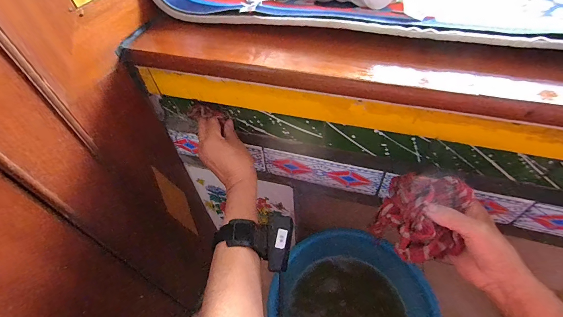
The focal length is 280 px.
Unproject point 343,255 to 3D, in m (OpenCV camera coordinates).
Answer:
(0.171, 0.271, 0.792)

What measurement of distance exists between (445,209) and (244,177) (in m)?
0.251

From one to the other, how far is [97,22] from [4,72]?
0.424ft

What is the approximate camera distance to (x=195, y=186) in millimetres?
663

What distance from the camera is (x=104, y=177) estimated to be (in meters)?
0.426

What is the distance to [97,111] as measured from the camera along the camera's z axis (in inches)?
14.98

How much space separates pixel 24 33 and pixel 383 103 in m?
0.387

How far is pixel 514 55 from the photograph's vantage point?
323 millimetres

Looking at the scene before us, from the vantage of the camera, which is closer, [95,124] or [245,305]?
[245,305]

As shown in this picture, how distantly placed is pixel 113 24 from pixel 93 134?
0.489ft

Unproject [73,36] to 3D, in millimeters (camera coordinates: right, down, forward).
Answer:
(-244, -143, 334)

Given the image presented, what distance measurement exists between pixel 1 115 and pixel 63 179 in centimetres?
9.8

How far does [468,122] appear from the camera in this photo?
12.98 inches

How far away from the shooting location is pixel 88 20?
0.349 metres

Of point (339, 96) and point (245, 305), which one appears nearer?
point (245, 305)

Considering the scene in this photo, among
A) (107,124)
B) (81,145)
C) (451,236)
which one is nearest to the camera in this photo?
(451,236)

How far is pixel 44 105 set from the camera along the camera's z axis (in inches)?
12.25

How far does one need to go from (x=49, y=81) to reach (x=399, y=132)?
41.5 cm

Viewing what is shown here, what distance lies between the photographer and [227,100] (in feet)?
1.372

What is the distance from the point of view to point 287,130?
1.517ft

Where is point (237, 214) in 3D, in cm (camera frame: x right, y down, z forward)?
(-5.9, 7.6, 38.3)

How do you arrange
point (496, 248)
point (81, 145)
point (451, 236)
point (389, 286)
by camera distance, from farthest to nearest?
point (389, 286)
point (81, 145)
point (451, 236)
point (496, 248)

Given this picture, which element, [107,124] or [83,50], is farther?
[107,124]
